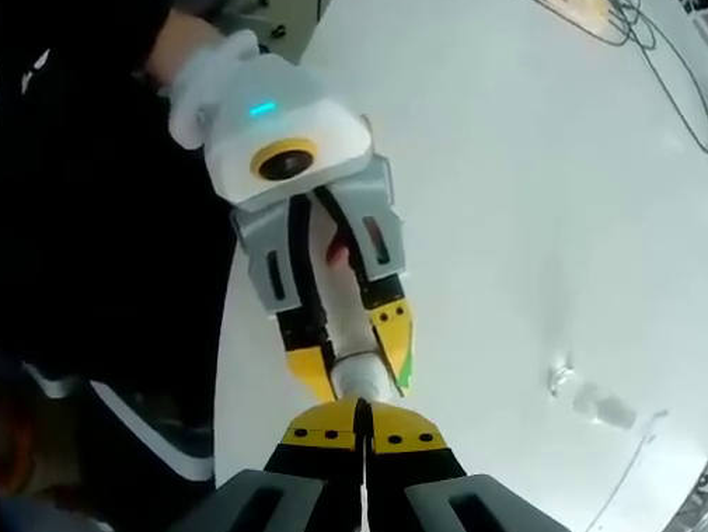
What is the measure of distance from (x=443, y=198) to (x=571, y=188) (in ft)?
0.469

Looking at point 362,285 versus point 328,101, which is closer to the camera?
point 328,101

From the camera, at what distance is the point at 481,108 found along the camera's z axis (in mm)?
234

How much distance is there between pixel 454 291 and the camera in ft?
0.762

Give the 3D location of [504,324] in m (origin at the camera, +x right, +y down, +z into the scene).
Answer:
(0.129, 0.052, 0.231)

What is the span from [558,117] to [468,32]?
0.446 ft

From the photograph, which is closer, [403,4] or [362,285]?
[362,285]

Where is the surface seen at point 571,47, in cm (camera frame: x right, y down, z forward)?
(28.3, -29.3, 23.2)

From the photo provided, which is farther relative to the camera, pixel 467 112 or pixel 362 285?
pixel 467 112

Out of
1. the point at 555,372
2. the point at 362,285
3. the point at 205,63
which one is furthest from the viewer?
the point at 555,372

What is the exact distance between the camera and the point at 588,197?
23.1cm

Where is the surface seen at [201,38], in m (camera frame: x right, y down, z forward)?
(-0.162, -0.228, 0.207)

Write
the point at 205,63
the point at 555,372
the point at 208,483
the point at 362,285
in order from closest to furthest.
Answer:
the point at 205,63 < the point at 362,285 < the point at 555,372 < the point at 208,483

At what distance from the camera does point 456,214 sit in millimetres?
233

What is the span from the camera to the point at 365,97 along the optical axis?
0.772ft

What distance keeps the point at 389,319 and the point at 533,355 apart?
176 millimetres

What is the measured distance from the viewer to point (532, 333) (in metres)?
0.230

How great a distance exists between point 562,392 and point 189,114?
36.4 centimetres

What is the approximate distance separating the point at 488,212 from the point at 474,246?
1.29 inches

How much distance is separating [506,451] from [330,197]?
0.289 metres

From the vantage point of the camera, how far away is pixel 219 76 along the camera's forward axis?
9.5cm

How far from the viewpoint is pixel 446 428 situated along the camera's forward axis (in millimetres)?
231

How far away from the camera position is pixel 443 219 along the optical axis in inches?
9.17
